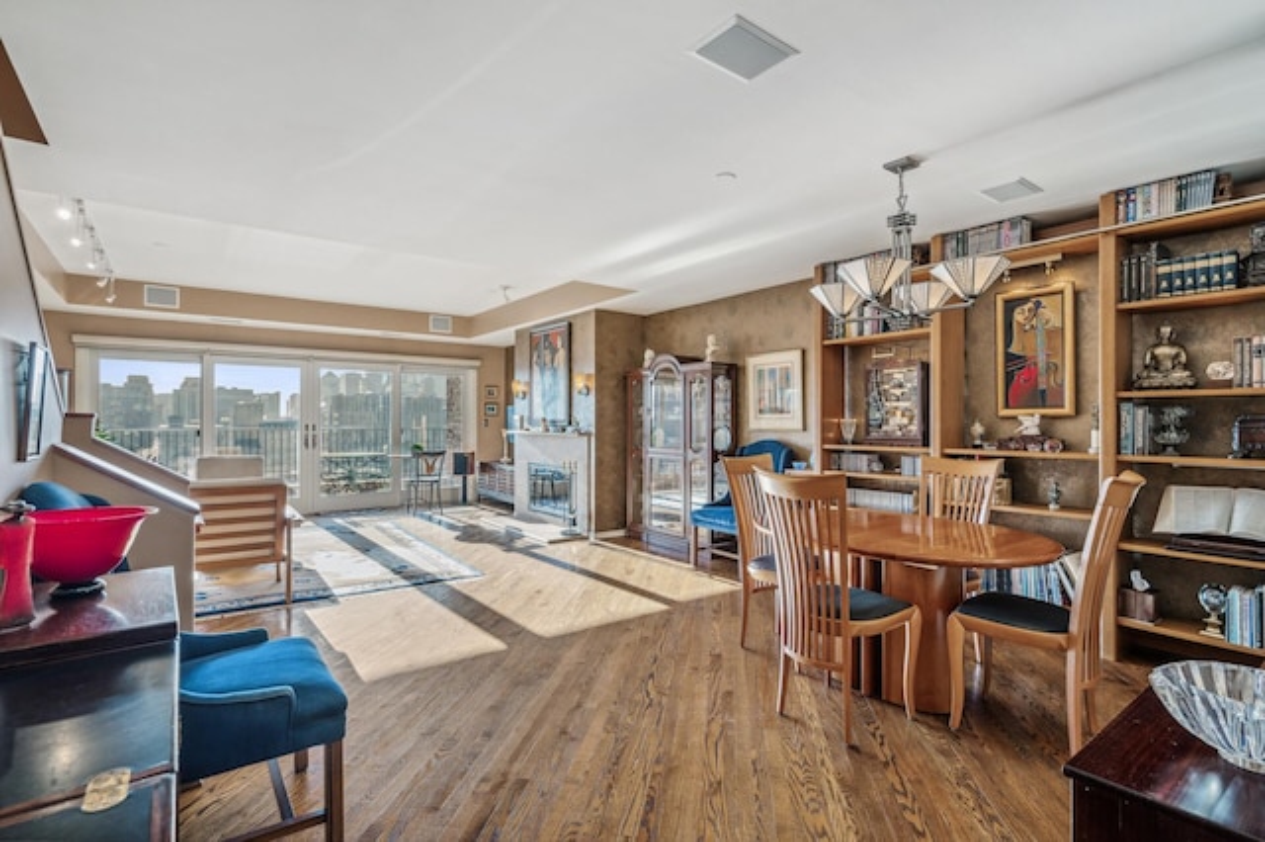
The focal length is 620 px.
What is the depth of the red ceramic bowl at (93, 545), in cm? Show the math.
Endpoints: (32, 519), (156, 513)
Physical size ≈ 30.5 cm
Size in pixels = √((156 - 32)² + (519 - 513)²) = 124 px
Distance = focal length × physical size / size in pixels = 620 × 30.5 / 124 = 152.5 cm
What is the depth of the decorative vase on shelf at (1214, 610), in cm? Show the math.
Endpoints: (1213, 583), (1208, 636)
Physical size ≈ 28.0 cm
Size in pixels = √((1213 - 1208)² + (636 - 583)²) = 53 px
Distance = focal length × physical size / size in pixels = 620 × 28.0 / 53 = 327.5 cm
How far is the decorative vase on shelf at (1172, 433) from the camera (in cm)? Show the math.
Endpoints: (1171, 405), (1171, 455)
Physical size ≈ 28.3 cm
Size in pixels = 455 - 405 = 50 px
Distance = focal length × physical size / size in pixels = 620 × 28.3 / 50 = 350.9 cm
